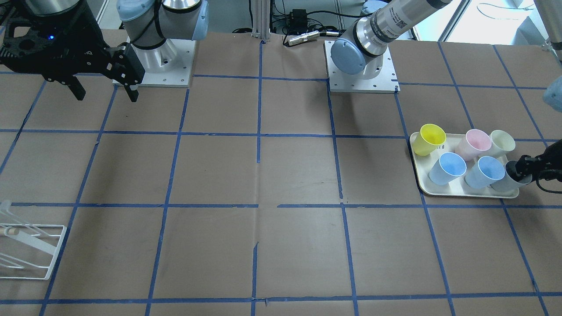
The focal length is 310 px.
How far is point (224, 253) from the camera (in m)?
0.785
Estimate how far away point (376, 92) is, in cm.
108.4
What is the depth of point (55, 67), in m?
0.370
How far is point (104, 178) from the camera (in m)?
0.871
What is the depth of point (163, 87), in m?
1.046
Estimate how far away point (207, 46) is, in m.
1.156
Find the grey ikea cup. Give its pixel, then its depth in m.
(507, 184), 0.857 m
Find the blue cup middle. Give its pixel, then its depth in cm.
(488, 170), 88.8 cm
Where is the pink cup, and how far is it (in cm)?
(476, 141), 93.8 cm
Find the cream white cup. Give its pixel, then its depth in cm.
(502, 142), 93.1 cm
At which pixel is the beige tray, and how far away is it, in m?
(441, 171), 0.857 m
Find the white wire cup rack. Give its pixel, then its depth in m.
(49, 236), 0.778 m
